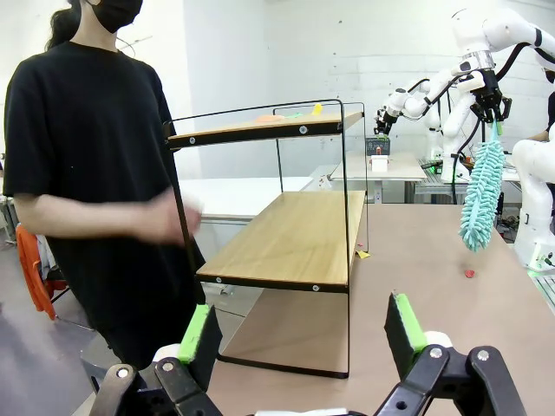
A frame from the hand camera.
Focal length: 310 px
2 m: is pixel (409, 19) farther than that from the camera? yes
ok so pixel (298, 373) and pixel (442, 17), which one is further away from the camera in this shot pixel (442, 17)
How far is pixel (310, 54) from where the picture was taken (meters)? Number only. 3.29
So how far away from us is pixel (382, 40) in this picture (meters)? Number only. 3.02
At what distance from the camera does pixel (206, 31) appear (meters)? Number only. 1.99
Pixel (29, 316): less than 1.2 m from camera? no
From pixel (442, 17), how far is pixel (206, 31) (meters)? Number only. 2.63
